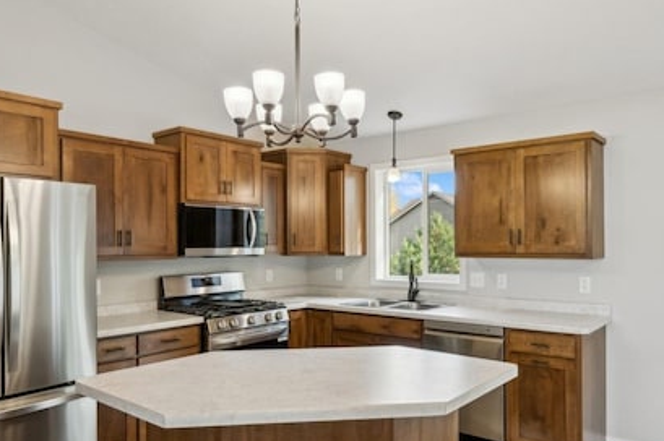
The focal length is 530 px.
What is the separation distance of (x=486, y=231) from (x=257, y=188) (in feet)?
6.28

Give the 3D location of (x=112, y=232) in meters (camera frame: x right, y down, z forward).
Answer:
(-1.46, 0.09, 3.69)

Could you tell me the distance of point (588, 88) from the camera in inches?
142

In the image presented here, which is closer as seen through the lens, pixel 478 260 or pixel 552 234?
pixel 552 234

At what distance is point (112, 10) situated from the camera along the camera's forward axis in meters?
3.79

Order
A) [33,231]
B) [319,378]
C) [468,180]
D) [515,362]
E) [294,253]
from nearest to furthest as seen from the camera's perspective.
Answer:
[319,378] → [33,231] → [515,362] → [468,180] → [294,253]

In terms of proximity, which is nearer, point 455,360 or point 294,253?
point 455,360

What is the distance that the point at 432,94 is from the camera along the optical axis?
4.09 m

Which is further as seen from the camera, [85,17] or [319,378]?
[85,17]

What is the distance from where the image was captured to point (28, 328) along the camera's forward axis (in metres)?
2.73

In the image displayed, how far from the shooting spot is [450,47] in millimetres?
3528

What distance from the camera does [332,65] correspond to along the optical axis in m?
4.04

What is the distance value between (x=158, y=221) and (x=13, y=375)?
1494 mm

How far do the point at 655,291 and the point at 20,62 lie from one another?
14.6 ft

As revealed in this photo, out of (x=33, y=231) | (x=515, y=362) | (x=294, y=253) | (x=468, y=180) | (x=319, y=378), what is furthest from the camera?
(x=294, y=253)

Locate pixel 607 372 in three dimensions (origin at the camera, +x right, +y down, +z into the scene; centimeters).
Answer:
(192, 106, 356)

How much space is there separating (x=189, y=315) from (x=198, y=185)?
972mm

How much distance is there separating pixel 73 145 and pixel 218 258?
156 cm

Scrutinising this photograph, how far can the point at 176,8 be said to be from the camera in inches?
146

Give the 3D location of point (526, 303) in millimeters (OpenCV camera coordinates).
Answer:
(1501, 644, 3984)

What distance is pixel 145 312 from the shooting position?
13.6ft

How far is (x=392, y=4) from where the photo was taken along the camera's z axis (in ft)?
10.7

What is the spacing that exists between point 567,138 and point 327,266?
2743 mm
